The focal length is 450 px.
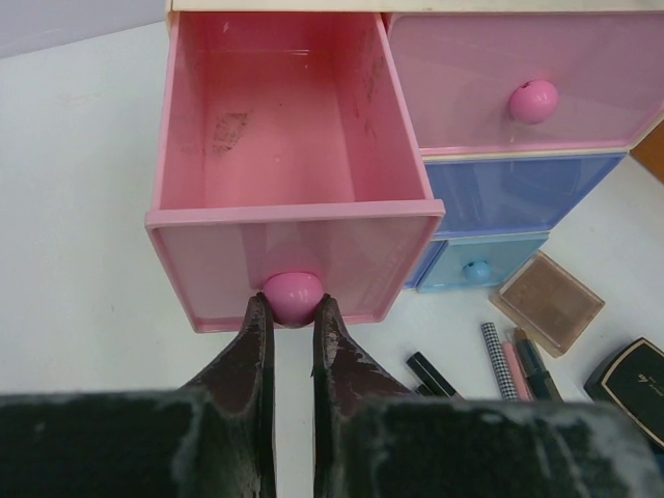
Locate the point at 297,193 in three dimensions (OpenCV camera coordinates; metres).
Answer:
(-0.015, -0.023, 0.184)

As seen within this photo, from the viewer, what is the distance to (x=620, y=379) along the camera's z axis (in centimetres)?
33.7

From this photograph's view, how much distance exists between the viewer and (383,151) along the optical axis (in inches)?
5.84

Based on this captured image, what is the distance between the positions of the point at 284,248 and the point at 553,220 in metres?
0.24

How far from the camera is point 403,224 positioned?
11.5cm

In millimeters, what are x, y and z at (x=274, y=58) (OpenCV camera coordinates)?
(-29, -95, 223)

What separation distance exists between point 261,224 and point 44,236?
1.092 feet

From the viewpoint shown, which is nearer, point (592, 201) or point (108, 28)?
point (592, 201)

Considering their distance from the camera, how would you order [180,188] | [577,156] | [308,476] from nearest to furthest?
[180,188] → [577,156] → [308,476]

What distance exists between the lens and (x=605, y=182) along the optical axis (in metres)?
0.46

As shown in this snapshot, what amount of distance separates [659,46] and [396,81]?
128mm

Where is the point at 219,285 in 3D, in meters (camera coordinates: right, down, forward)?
(-0.033, 0.011, 0.128)

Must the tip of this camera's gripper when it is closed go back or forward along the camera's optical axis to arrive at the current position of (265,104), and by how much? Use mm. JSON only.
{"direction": "forward", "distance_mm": 58}

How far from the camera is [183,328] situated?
33.2 cm

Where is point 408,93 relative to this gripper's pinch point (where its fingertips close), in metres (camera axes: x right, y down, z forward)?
(0.044, -0.086, 0.046)

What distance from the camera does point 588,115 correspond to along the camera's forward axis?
0.722ft

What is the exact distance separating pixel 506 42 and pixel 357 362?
15.1 centimetres

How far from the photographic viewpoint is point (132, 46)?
1.599 ft

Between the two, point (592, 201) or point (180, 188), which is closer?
point (180, 188)

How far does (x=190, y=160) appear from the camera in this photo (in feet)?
0.51

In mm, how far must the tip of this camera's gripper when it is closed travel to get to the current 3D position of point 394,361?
210

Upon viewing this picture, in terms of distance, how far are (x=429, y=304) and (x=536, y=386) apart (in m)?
0.10

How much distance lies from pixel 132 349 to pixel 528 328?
305 mm

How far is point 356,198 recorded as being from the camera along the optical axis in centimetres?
18.1

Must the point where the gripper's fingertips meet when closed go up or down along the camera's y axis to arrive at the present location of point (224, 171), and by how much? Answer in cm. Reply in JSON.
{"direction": "up", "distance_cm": 5.2}

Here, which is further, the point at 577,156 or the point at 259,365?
the point at 577,156

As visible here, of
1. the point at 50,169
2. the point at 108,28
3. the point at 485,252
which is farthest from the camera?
the point at 108,28
